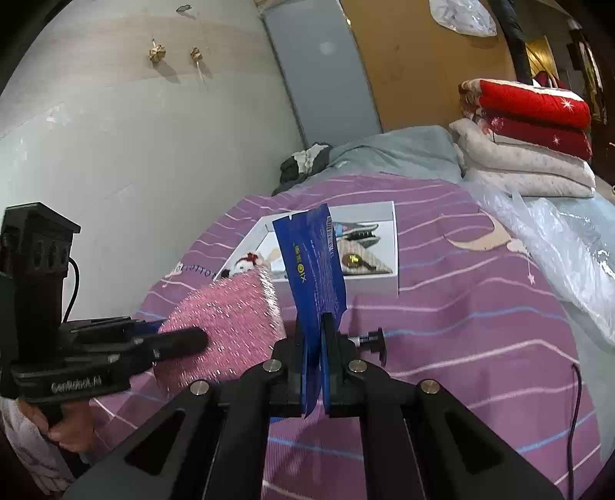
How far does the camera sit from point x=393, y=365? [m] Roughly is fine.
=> 0.18 m.
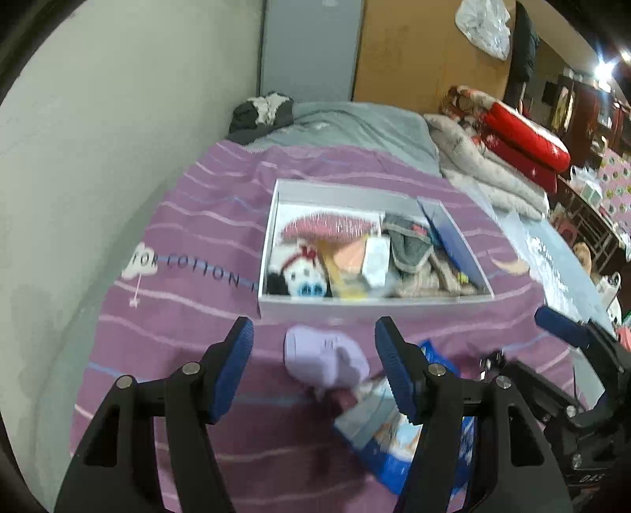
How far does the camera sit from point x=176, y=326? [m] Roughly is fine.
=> 0.17 m.
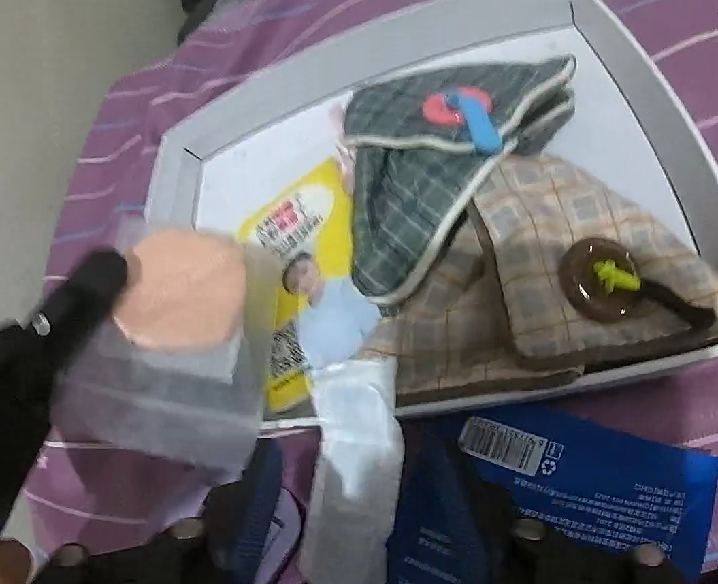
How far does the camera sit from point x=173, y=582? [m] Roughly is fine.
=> 0.06 m.
